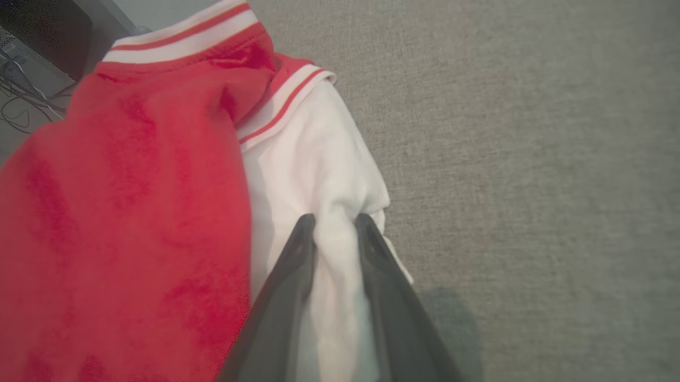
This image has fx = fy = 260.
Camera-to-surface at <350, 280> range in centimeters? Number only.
7.9
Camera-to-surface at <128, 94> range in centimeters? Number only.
11.2
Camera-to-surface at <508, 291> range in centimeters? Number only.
7.9
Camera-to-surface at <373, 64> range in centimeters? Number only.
13.1
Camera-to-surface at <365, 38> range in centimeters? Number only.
14.1
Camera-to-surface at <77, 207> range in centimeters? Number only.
9.9
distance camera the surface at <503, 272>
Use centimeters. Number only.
8.1
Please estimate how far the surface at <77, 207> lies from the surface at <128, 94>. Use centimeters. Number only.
5.2
